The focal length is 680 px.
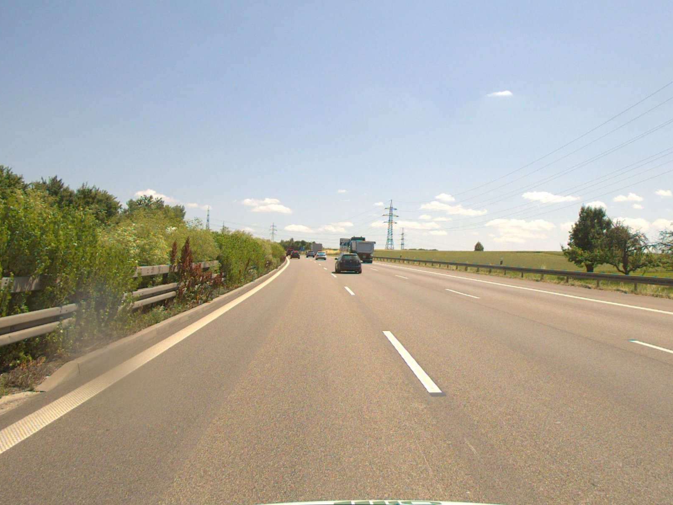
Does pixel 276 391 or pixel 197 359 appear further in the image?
pixel 197 359

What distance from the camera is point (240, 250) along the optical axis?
29.3m

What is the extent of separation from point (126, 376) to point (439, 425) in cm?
428

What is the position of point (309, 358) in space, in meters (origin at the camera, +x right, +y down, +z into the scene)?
(-0.38, 1.46, 9.81)

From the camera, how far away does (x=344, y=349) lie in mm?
10838

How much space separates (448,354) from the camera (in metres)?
10.2

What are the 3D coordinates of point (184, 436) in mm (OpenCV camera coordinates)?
(-1256, 1453, 5659)

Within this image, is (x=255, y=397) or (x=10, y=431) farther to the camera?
(x=255, y=397)

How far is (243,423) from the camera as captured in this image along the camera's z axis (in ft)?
20.0

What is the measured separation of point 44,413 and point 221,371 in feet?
8.67

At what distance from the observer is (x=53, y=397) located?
7.20 meters

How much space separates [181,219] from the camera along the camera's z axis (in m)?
20.2

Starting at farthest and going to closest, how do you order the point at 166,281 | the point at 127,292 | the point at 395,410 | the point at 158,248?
the point at 166,281, the point at 158,248, the point at 127,292, the point at 395,410

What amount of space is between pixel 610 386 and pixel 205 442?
15.7ft

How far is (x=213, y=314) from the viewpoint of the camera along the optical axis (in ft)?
54.4

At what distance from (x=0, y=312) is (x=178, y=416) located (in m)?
2.79

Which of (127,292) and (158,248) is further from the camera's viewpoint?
(158,248)

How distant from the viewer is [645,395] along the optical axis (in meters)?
7.24

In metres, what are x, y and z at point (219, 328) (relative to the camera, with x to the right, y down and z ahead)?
(-2.34, 1.44, 13.65)

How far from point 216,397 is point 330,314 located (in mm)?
9758

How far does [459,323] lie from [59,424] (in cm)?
1003

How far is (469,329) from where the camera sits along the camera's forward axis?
13628mm

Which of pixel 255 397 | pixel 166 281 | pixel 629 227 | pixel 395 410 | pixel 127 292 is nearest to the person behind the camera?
pixel 395 410
